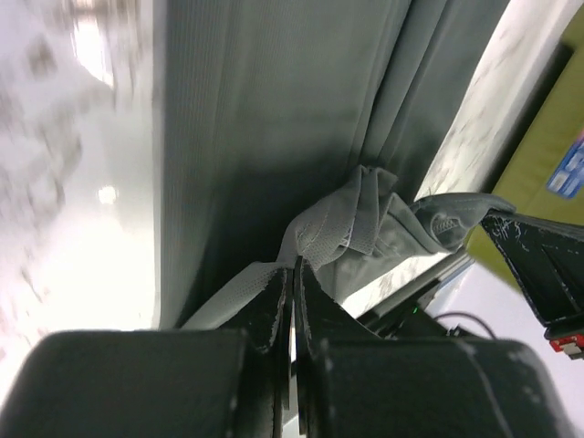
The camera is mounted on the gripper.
Camera-to-spot at x=109, y=95 range?
0.113 m.
Check if the spot at x=516, y=179 is closer to camera than the spot at x=161, y=15.
Nope.
Can you tell if the spot at x=541, y=226 is more than 0.5 m away from the camera?
Nope.
